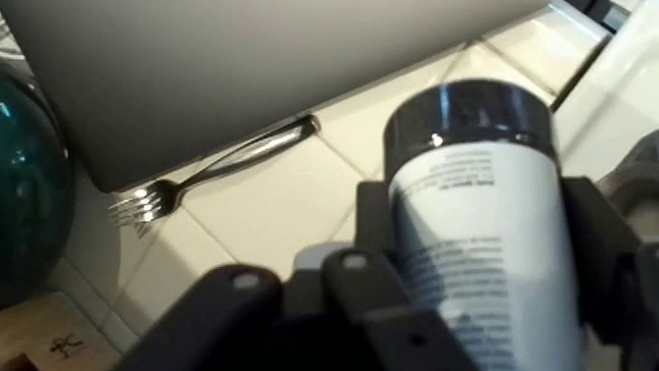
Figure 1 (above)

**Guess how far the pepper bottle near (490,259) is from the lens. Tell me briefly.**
0.137 metres.

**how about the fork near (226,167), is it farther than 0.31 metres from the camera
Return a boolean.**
true

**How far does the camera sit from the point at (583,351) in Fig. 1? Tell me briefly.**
0.136 metres.

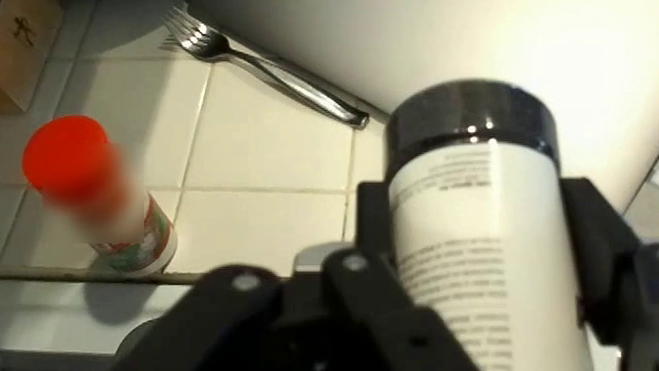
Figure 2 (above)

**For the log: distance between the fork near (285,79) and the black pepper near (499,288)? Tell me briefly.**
Around 0.399 metres, point to point.

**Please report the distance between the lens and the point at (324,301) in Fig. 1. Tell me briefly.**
0.123 metres from the camera.

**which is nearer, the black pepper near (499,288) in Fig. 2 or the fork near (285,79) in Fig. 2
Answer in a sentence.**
The closer one is the black pepper.

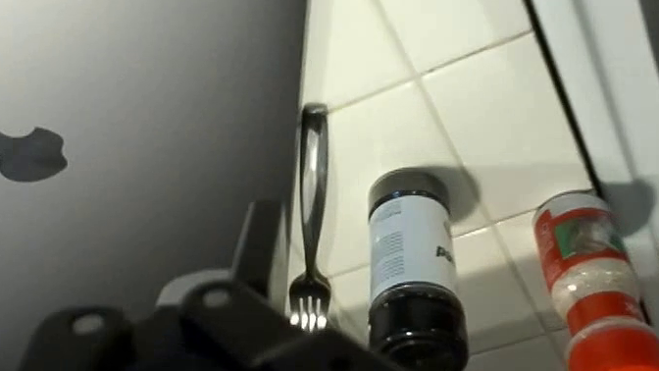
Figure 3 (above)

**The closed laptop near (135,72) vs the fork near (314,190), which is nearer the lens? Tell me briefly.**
The closed laptop, it seems.

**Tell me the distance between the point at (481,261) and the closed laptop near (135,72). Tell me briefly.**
About 0.238 metres apart.

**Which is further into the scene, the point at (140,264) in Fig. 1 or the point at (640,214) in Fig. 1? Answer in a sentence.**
The point at (140,264) in Fig. 1 is more distant.

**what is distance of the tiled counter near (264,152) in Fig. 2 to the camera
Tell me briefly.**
0.492 metres, roughly.

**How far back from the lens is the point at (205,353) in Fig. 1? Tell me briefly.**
0.103 metres from the camera.

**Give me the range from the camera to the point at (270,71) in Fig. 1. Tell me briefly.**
About 0.452 metres.

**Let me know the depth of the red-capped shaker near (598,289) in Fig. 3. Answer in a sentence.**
Its depth is about 0.354 metres.

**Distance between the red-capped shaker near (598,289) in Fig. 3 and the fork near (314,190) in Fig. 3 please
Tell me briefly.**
0.154 metres or so.

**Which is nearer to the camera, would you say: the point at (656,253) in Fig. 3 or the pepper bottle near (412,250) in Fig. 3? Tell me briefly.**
Looks like the pepper bottle near (412,250) in Fig. 3.

